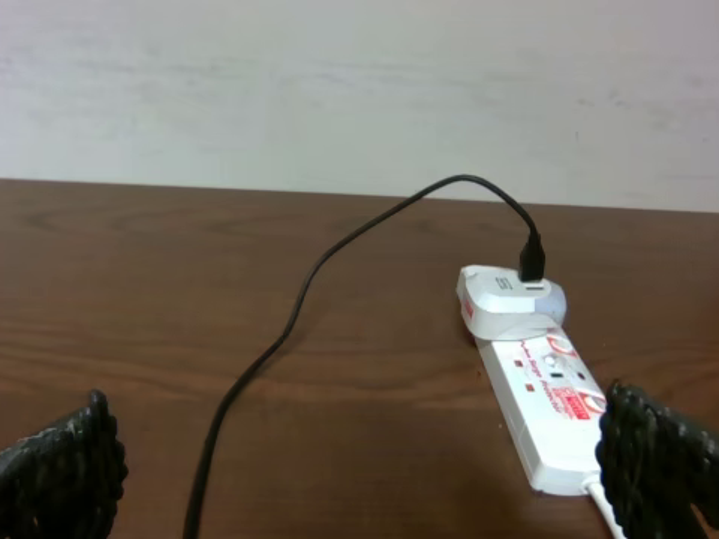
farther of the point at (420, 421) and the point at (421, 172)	the point at (421, 172)
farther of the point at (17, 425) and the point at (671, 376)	the point at (671, 376)
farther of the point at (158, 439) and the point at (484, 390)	the point at (484, 390)
